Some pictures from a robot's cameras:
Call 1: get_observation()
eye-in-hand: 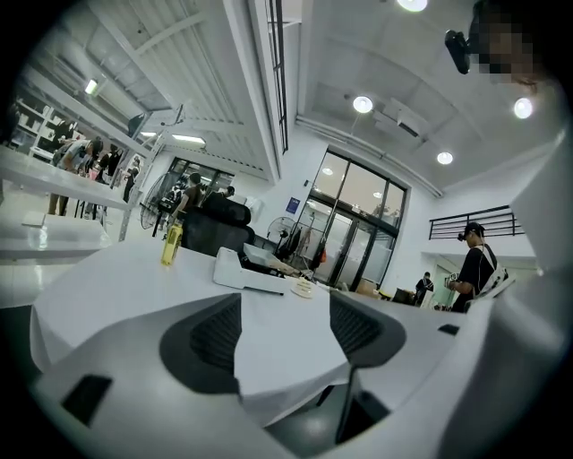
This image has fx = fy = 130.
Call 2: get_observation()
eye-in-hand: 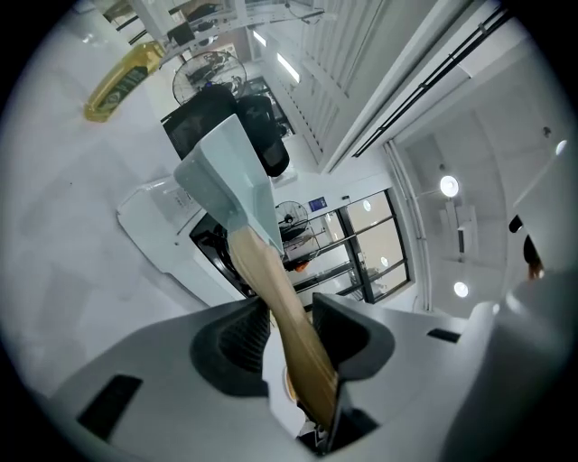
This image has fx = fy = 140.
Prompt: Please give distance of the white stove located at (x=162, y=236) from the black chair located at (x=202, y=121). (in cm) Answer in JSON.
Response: {"value_cm": 46.5}

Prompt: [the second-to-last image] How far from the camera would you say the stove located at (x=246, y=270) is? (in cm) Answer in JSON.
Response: {"value_cm": 51.0}

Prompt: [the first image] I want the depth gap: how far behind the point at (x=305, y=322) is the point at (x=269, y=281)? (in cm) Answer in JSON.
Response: {"value_cm": 11.0}

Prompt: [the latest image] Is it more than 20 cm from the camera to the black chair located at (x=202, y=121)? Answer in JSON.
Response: {"value": true}

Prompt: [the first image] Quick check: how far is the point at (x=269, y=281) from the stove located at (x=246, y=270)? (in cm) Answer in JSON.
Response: {"value_cm": 11.1}

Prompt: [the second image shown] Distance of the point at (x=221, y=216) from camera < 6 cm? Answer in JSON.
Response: {"value": false}

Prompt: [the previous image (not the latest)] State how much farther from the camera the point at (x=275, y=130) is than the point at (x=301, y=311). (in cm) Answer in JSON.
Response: {"value_cm": 159.5}

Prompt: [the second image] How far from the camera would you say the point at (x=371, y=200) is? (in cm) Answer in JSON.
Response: {"value_cm": 391.2}

